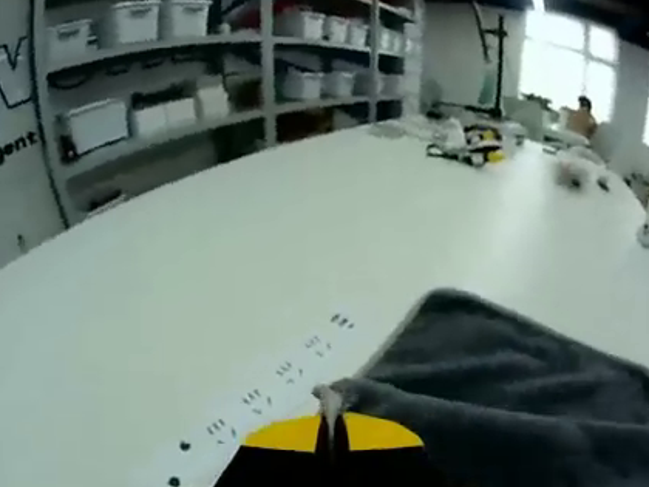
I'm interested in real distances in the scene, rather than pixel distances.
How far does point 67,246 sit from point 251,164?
50.7 cm

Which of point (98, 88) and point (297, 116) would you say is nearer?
point (98, 88)

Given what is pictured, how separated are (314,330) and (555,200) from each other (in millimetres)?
733

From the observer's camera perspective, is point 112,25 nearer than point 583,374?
No

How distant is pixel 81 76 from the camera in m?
1.56

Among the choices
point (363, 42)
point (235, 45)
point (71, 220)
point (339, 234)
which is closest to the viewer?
point (339, 234)

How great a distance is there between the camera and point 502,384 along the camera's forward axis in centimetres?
25.2

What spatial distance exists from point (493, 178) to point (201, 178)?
0.75 meters

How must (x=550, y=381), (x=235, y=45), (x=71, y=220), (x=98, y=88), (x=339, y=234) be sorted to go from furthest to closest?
(x=235, y=45) > (x=98, y=88) > (x=71, y=220) > (x=339, y=234) > (x=550, y=381)

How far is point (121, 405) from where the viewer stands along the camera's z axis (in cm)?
23.1

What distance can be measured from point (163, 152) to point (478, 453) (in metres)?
2.69

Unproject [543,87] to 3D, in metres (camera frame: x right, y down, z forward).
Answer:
(3.428, -2.554, 3.904)

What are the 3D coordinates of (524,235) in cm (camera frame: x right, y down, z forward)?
(35.9, -2.0, 51.1)

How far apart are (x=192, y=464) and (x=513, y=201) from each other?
0.75 m

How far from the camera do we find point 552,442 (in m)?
0.17

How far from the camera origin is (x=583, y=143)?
2.27 metres

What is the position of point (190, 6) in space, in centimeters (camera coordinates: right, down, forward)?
(-78.2, -142.2, 144.9)

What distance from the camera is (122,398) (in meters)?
0.24

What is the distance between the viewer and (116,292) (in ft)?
1.23

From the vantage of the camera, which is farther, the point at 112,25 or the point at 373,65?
the point at 373,65

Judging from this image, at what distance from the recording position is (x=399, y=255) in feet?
1.48

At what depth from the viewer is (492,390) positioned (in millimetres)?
246

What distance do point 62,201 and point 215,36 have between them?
4.259 feet
